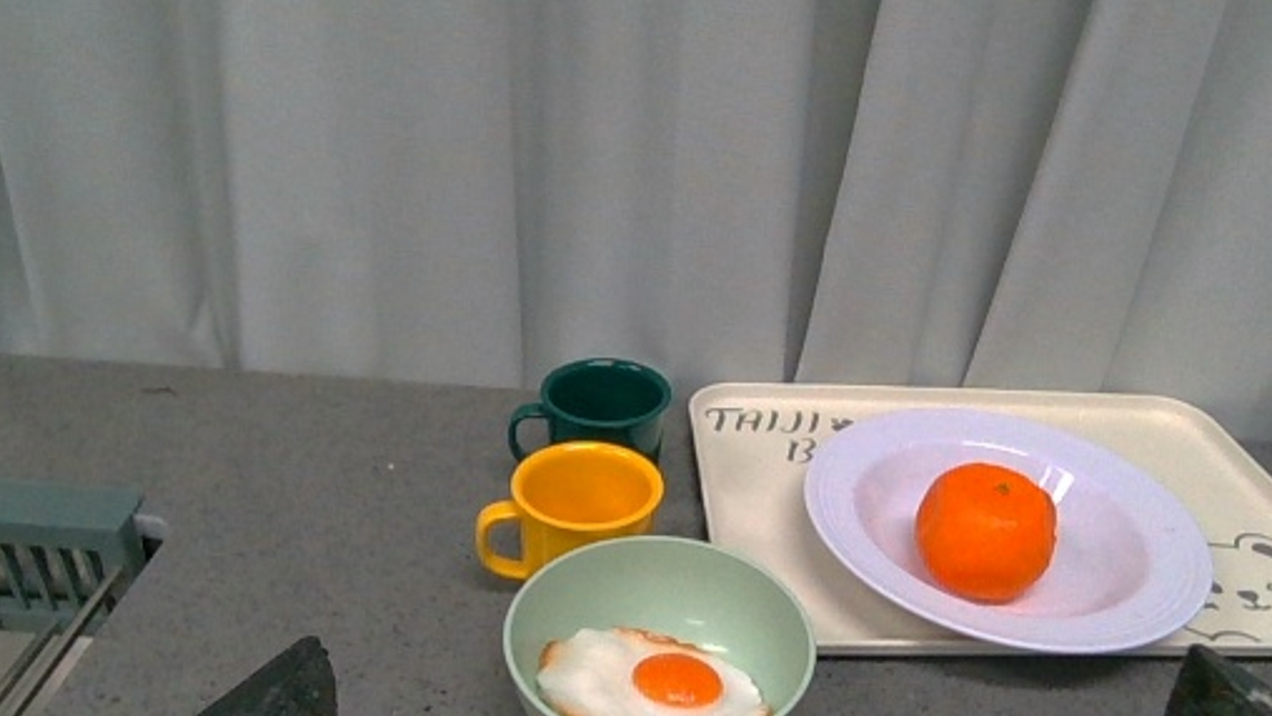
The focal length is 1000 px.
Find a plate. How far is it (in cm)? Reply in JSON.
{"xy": [1123, 584], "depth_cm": 55.9}
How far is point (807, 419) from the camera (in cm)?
70.0
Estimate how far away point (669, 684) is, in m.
0.444
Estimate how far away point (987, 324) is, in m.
0.684
